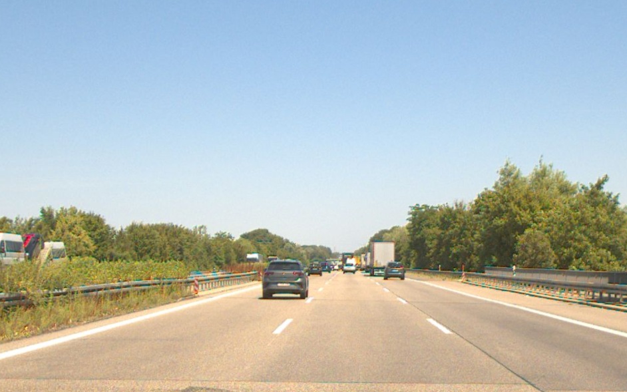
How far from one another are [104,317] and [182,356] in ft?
39.8

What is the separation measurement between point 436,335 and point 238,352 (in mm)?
5593

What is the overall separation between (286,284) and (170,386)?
2832cm

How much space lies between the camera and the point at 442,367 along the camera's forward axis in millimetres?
15906

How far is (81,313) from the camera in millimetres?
28210

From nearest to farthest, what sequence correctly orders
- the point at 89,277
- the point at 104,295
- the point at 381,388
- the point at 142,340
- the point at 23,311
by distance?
the point at 381,388, the point at 142,340, the point at 23,311, the point at 104,295, the point at 89,277

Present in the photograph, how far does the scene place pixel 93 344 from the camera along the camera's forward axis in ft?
66.6

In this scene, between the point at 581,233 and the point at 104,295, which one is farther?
the point at 581,233

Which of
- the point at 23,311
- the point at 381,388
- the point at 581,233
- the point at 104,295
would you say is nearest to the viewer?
the point at 381,388

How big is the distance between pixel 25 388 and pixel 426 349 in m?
8.02

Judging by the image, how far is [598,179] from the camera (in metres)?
77.9

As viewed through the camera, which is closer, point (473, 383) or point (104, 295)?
point (473, 383)

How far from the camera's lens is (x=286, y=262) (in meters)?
42.3

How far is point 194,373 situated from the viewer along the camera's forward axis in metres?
14.9

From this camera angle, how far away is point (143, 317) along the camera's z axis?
29.7m

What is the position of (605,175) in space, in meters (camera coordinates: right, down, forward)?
(21.36, -1.46, 77.81)

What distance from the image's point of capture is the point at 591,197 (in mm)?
78169

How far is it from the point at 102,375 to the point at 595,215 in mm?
66453

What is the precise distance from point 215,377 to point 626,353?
25.8 feet

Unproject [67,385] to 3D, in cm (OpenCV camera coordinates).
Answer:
(-300, 222, 1323)

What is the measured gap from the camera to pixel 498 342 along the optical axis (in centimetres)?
2042

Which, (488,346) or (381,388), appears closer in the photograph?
(381,388)

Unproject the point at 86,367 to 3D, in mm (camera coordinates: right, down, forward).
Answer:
(-3295, 2382, 15721)
